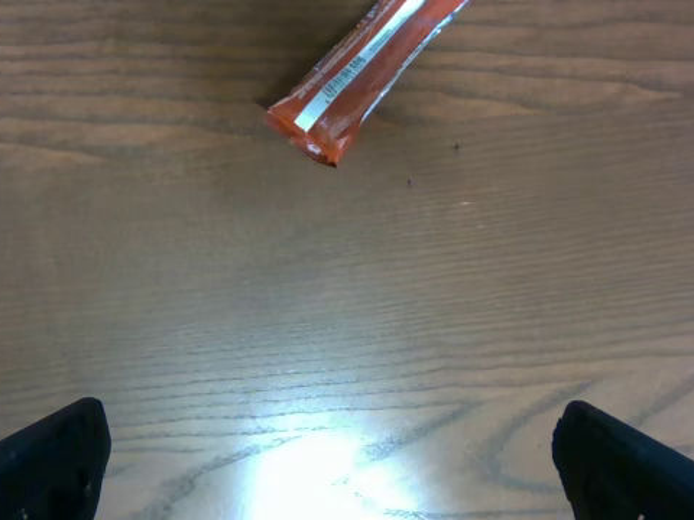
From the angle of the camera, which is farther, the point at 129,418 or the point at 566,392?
the point at 566,392

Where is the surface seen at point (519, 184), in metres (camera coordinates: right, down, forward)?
(0.111, -0.049, 0.306)

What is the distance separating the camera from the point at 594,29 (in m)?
0.312

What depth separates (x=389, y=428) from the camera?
0.295 metres

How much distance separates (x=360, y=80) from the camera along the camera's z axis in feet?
0.865

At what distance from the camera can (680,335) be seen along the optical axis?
32.5cm

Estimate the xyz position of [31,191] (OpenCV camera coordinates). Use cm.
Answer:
(-18.0, -3.9, 25.9)

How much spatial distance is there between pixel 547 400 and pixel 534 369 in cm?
2.3

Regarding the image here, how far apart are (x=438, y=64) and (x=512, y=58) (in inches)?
1.95

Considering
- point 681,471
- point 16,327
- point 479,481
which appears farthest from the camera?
point 479,481

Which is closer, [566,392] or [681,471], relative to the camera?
[681,471]

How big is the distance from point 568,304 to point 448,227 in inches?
3.79

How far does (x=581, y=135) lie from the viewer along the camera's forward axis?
12.28 inches

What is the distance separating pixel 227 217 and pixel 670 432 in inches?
12.92

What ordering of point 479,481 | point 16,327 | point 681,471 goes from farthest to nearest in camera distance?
point 479,481, point 16,327, point 681,471

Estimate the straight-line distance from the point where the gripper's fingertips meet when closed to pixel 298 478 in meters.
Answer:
0.218

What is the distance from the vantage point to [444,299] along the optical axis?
29.9 centimetres

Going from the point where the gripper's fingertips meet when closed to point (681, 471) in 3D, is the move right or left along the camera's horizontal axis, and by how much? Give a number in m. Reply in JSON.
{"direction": "right", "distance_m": 0.052}

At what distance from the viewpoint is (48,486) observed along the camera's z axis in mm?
77

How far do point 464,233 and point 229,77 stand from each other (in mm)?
173

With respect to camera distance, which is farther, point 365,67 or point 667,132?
point 667,132

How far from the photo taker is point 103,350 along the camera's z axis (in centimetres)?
26.7

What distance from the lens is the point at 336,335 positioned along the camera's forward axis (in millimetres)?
289

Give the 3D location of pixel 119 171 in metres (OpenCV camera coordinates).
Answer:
(-0.132, -0.052, 0.266)

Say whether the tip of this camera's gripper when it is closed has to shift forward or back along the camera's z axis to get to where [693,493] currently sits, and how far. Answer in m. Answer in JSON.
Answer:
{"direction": "back", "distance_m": 0.032}

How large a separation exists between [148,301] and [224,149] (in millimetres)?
100

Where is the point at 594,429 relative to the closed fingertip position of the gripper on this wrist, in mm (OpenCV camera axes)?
(49, -4, -11)
